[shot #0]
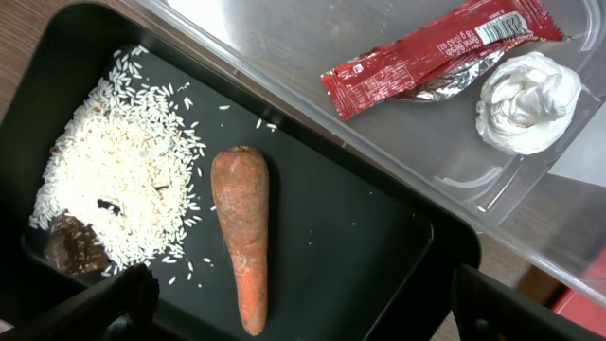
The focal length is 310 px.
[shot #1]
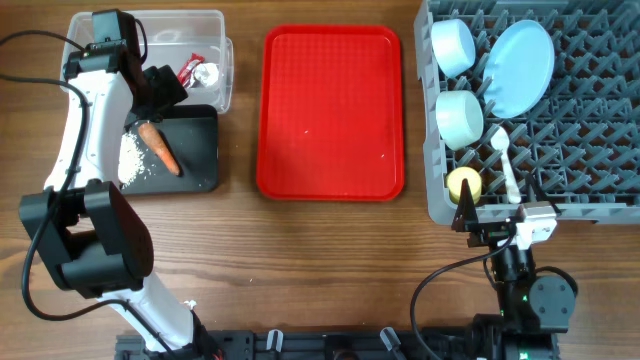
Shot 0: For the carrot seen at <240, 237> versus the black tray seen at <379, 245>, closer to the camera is the carrot.
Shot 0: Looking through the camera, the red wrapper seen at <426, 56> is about 17.5 centimetres away.
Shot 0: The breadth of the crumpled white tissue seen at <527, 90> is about 4.8 centimetres.
